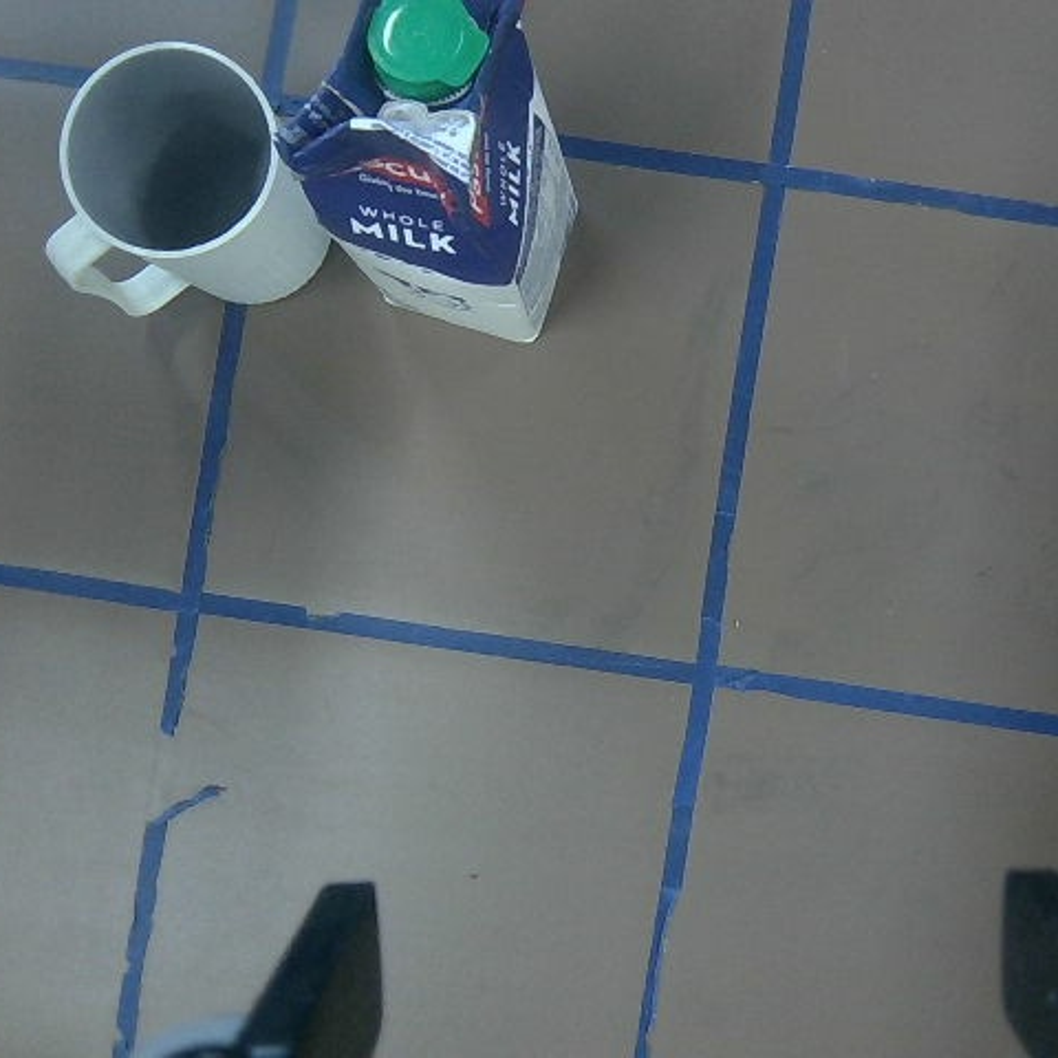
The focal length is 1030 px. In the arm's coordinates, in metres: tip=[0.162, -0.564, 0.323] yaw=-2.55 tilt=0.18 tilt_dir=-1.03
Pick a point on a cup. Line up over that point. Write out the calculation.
Cup: pixel (175, 177)
Going straight down, the gripper lands at: (633, 696)
Offset right in the picture ~ -0.201 m
Offset up in the picture ~ 0.241 m
Picture right, in the arm's axes = (cos(yaw), sin(yaw)) = (cos(-2.55), sin(-2.55)) = (-0.830, -0.558)
Picture up, in the arm's axes = (-sin(yaw), cos(yaw)) = (0.558, -0.830)
Move = offset right * picture right + offset up * picture up = -0.201 * (-0.830, -0.558) + 0.241 * (0.558, -0.830) = (0.301, -0.088) m
New position = tip + move = (0.162, -0.564) + (0.301, -0.088) = (0.463, -0.652) m
Distance to move = sqrt(0.301**2 + (-0.088)**2) = 0.314 m
Lined up before the move (within 0.02 m)? 0.314 >= 0.02, so no
